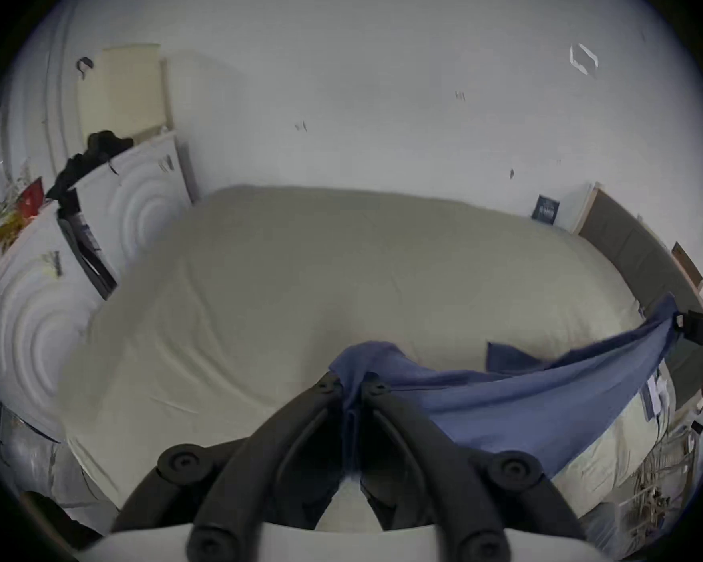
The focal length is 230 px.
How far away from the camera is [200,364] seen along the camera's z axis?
0.335 meters

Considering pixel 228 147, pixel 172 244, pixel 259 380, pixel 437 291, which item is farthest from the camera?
pixel 228 147

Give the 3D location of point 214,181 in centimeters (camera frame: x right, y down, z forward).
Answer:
(-73.0, -52.8, 98.6)

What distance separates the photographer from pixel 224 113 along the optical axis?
0.742 m

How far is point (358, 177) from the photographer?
95.6cm

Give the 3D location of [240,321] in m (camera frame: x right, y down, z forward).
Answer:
(-0.219, 0.081, 0.409)

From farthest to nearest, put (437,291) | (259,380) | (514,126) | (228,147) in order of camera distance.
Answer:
1. (228,147)
2. (514,126)
3. (437,291)
4. (259,380)

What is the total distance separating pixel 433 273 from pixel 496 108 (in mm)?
836

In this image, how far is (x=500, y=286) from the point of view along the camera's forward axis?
0.511m

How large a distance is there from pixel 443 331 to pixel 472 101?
0.932 meters

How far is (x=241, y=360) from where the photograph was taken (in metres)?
0.351

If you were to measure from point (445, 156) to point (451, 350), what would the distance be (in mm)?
849

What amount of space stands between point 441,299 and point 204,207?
3.052 feet

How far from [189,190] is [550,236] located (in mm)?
1914

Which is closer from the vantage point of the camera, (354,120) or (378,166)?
(354,120)

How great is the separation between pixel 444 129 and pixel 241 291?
0.961m

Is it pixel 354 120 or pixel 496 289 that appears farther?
pixel 354 120

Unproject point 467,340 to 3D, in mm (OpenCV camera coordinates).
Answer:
(228, 117, 397)

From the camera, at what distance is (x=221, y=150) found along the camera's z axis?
0.870 metres

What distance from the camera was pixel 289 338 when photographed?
1.284 feet

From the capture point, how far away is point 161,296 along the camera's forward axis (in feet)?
1.438

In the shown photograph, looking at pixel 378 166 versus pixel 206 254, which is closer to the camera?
pixel 206 254

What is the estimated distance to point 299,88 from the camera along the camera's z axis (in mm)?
686
